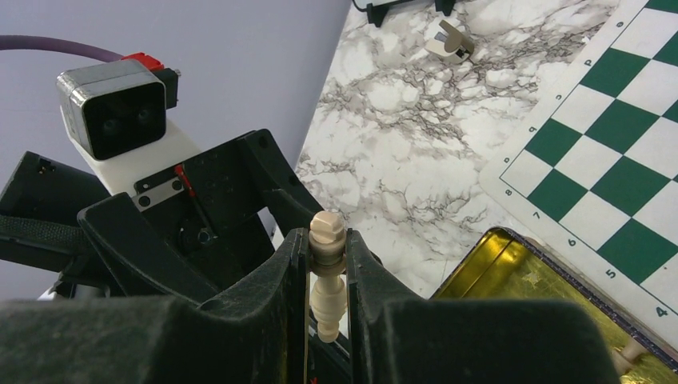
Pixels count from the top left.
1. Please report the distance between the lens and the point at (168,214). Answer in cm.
19.5
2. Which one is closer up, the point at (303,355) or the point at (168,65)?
point at (303,355)
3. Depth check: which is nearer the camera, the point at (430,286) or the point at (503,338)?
point at (503,338)
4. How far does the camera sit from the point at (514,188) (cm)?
34.4
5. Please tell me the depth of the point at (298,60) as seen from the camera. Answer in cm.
71.2
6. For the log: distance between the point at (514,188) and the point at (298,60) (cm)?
52.4
